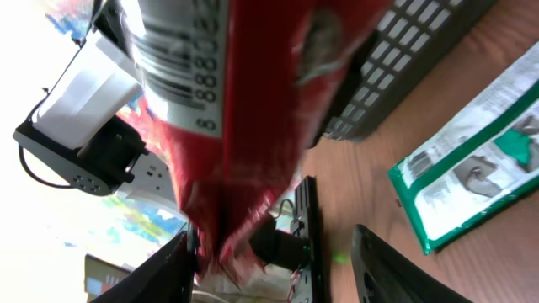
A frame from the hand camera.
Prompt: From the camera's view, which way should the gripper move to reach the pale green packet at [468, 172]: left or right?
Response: Right

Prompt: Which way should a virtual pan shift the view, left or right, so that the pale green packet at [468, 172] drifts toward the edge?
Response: Left

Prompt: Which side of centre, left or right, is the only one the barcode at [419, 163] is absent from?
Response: Left

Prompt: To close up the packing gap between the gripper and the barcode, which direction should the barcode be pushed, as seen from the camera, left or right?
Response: Left

